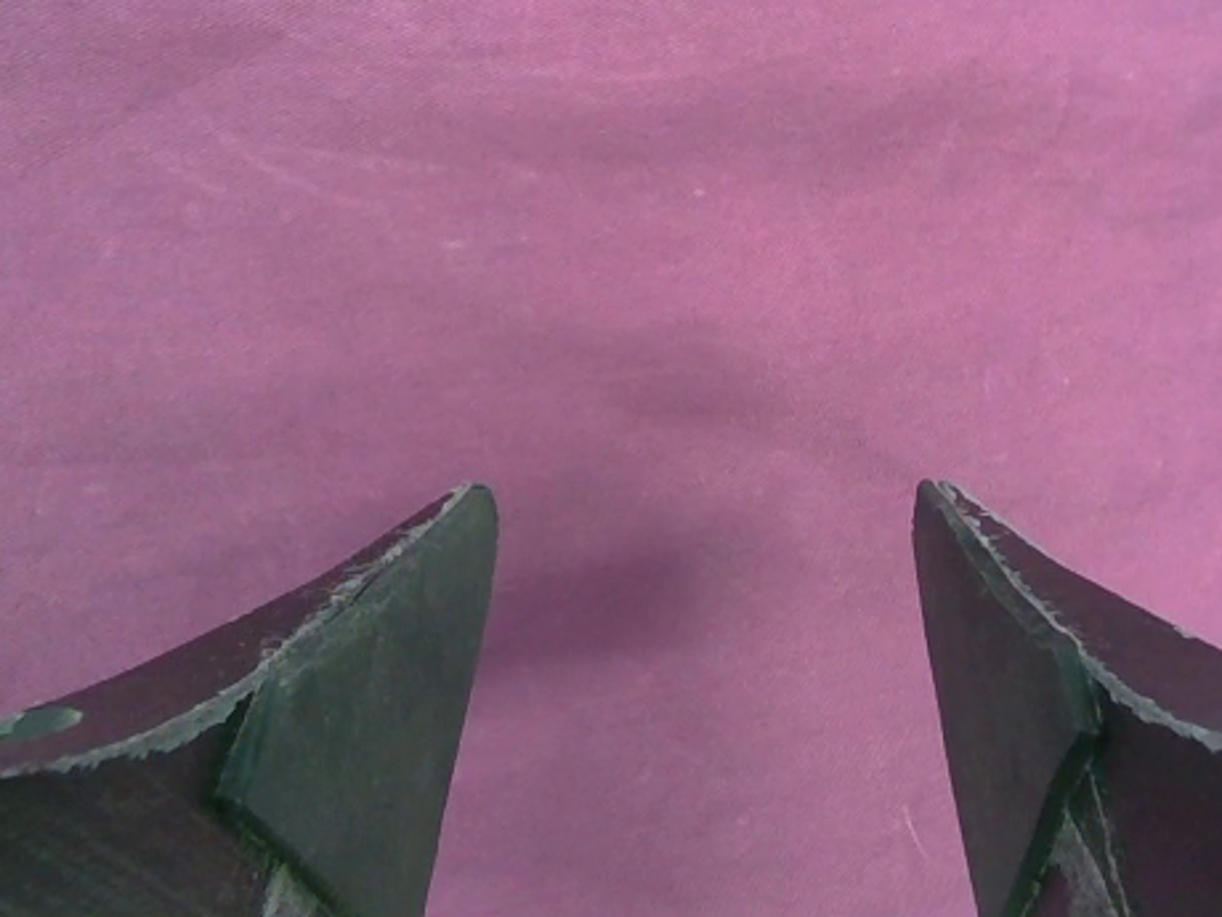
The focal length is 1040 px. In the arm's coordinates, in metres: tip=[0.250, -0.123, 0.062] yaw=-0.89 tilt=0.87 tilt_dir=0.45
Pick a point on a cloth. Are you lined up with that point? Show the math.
Cloth: at (702, 118)
Going straight down, the gripper lands at: (649, 457)
Gap right in the picture ≈ 0.010 m
Gap up in the picture ≈ 0.064 m
Picture right, in the arm's axes = (cos(yaw), sin(yaw)) = (cos(-0.89), sin(-0.89)) = (0.629, -0.777)
Picture up, in the arm's axes = (-sin(yaw), cos(yaw)) = (0.777, 0.629)
Move = gap right × picture right + gap up × picture up = 0.010 × (0.629, -0.777) + 0.064 × (0.777, 0.629) = (0.056, 0.032) m
New position = tip + move = (0.250, -0.123) + (0.056, 0.032) = (0.306, -0.091) m
Length of the move = √(0.056² + 0.032²) = 0.064 m
Lined up (within 0.02 m)? 0.064 ≥ 0.02, so no
